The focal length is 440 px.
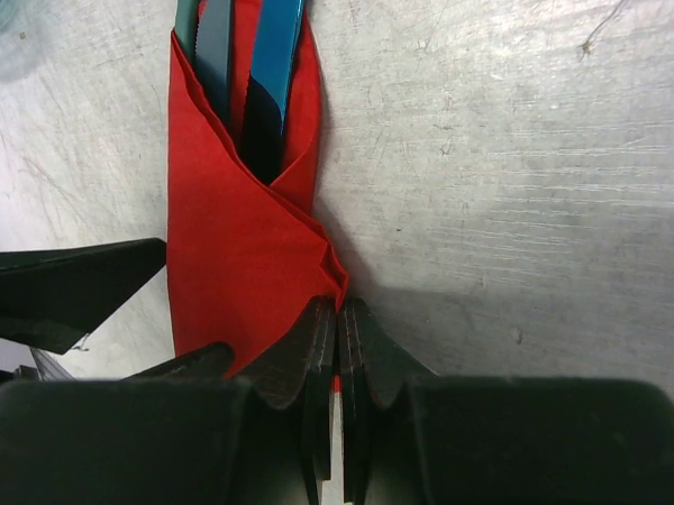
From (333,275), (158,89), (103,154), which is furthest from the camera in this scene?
(103,154)

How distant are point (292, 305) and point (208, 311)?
44 millimetres

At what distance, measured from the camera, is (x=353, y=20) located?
114mm

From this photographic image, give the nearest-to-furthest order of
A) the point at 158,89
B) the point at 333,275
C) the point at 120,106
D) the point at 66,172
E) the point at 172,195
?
the point at 333,275 → the point at 172,195 → the point at 158,89 → the point at 120,106 → the point at 66,172

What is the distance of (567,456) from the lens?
3.0 cm

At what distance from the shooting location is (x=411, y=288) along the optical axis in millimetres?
133

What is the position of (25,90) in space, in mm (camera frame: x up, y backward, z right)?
(113, -303, -217)

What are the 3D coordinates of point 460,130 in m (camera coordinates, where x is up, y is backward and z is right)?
(0.029, -0.105, 0.030)

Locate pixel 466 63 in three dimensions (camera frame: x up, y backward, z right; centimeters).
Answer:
(4.3, -9.9, 2.9)

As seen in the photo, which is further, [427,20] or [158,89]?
[158,89]

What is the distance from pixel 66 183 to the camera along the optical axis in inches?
12.26

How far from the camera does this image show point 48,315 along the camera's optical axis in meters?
0.20

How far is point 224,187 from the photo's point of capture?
0.497 feet

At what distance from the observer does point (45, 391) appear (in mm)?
33

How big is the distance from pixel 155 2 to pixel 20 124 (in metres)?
0.24

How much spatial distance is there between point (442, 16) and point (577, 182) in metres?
0.05

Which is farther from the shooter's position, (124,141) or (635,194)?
(124,141)

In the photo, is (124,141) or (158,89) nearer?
(158,89)

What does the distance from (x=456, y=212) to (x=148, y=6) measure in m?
0.15

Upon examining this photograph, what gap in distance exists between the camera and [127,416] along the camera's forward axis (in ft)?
0.10

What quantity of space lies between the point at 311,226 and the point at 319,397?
7.2 cm

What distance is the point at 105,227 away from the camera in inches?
11.37

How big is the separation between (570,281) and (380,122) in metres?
0.06
